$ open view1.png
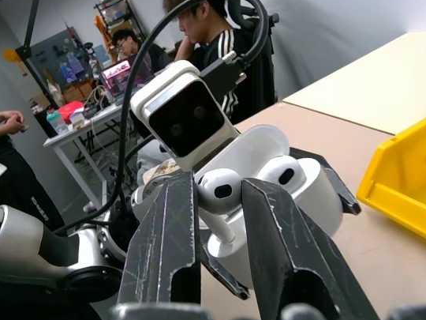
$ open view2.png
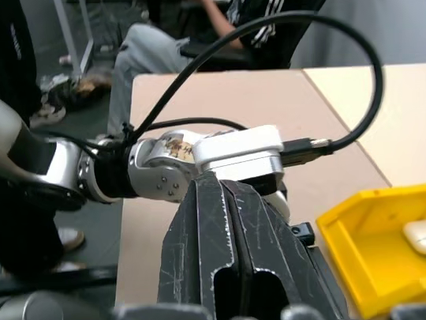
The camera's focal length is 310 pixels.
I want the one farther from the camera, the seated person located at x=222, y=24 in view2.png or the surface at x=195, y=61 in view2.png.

the seated person located at x=222, y=24 in view2.png

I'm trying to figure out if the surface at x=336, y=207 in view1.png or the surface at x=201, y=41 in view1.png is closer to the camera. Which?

the surface at x=336, y=207 in view1.png

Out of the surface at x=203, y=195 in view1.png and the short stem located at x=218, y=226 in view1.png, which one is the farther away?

the short stem located at x=218, y=226 in view1.png

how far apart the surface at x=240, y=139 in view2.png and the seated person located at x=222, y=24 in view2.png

about 101.9 centimeters

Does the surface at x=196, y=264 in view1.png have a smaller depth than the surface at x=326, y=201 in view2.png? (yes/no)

yes

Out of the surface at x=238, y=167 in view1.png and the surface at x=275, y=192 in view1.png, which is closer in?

the surface at x=275, y=192 in view1.png

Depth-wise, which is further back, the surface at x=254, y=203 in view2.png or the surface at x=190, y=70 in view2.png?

the surface at x=190, y=70 in view2.png

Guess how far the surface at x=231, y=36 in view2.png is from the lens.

about 19.5 centimeters

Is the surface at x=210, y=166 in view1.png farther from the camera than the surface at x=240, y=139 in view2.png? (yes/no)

no

